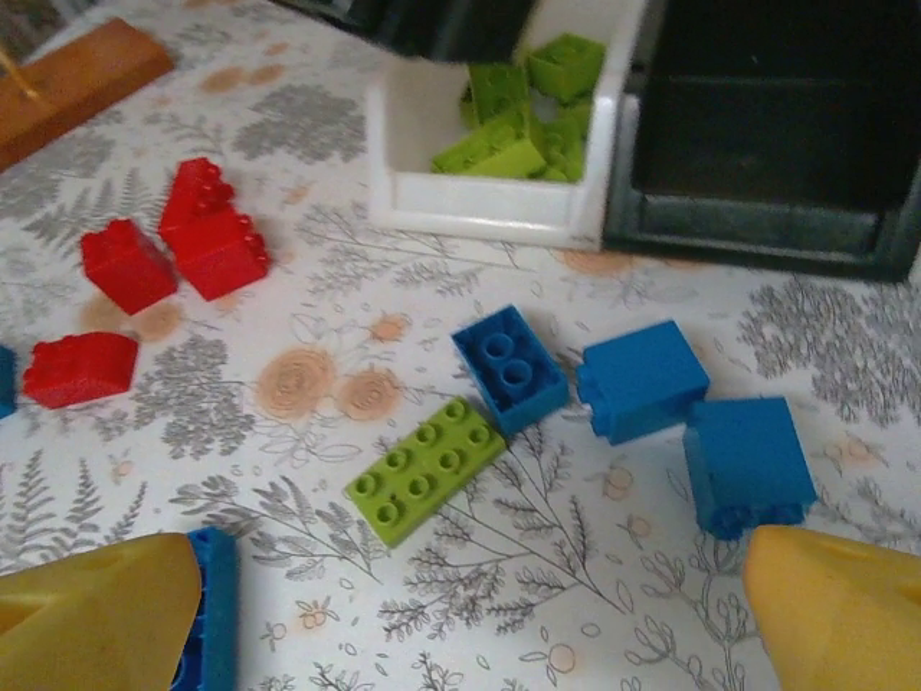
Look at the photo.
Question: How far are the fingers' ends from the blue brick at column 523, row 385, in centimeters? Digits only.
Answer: 14.3

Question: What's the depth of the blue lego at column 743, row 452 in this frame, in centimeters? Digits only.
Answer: 19.1

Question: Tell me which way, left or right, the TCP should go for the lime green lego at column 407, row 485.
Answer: left

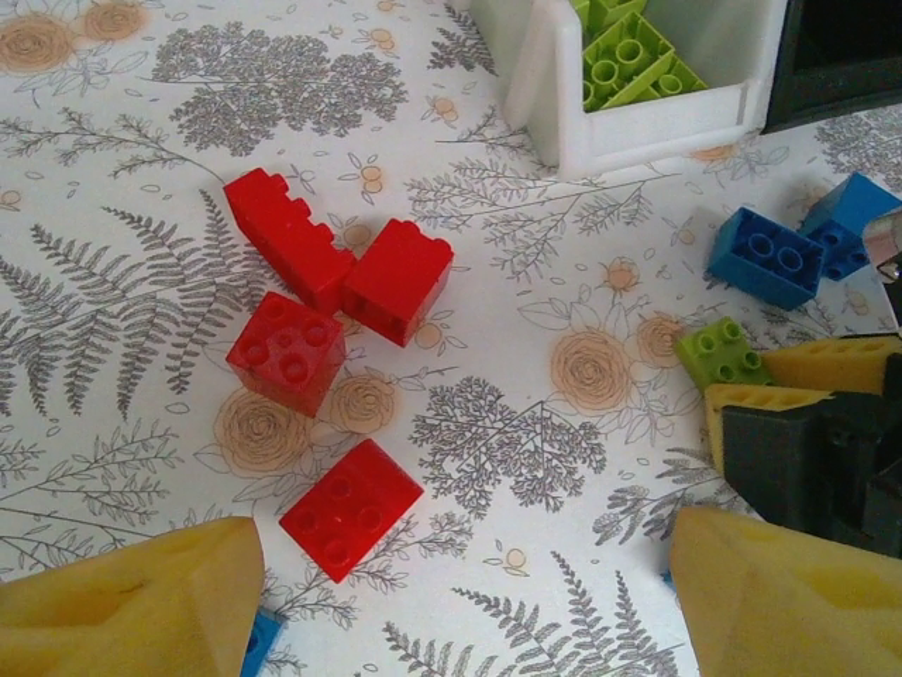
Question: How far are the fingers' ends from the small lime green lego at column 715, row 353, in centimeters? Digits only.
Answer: 20.5

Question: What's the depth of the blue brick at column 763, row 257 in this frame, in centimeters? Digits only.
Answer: 26.9

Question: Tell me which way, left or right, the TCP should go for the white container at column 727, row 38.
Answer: right

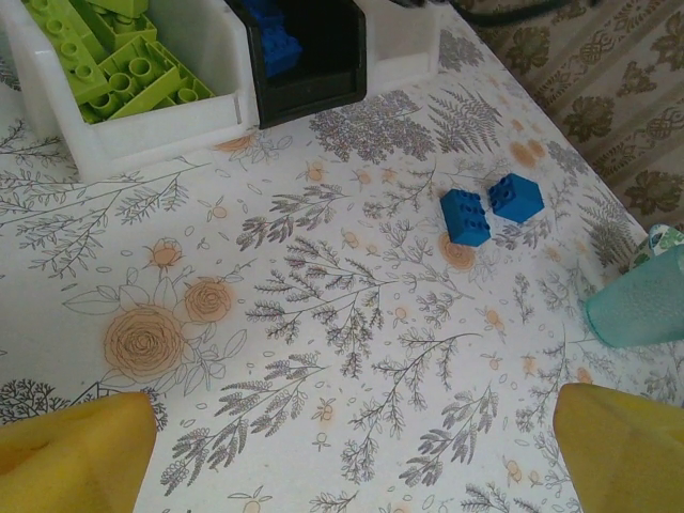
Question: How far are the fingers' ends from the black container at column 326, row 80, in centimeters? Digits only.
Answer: 29.9

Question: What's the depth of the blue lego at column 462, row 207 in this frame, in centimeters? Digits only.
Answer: 37.1

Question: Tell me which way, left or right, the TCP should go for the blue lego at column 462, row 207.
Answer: right

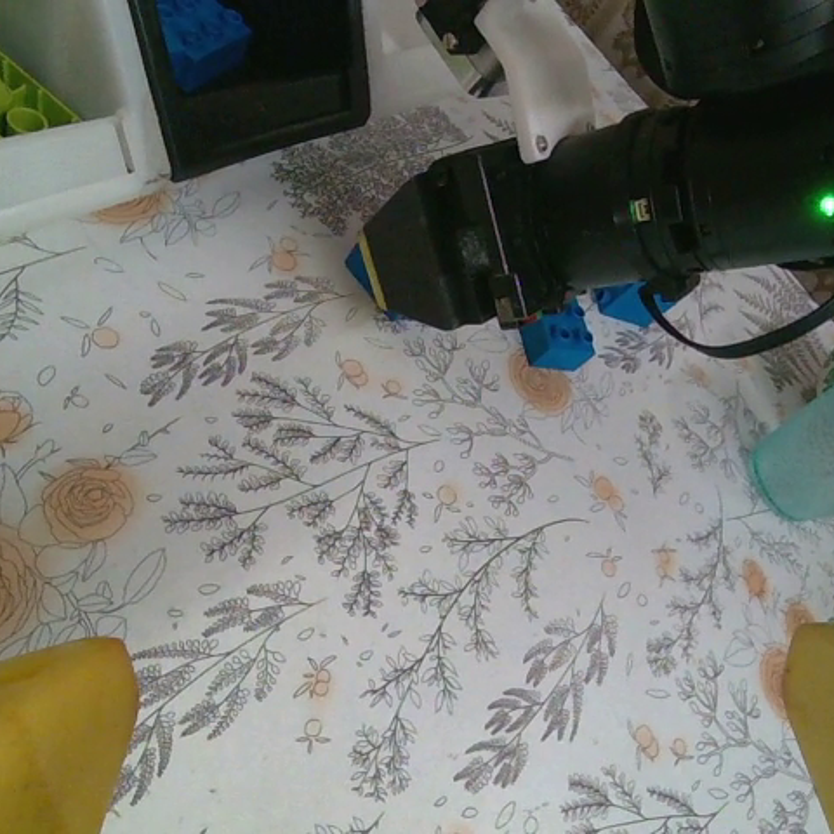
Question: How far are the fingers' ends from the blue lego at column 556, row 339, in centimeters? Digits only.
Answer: 27.2

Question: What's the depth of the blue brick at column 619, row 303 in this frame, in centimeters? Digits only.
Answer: 40.7

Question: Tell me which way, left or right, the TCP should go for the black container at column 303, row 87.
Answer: left

